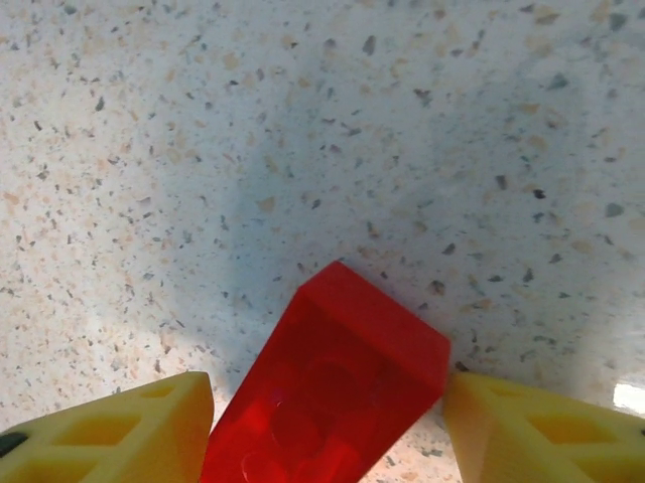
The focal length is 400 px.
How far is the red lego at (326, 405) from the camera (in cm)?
7.9
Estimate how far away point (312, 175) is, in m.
0.093
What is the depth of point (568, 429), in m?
0.070
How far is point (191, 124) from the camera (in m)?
0.102
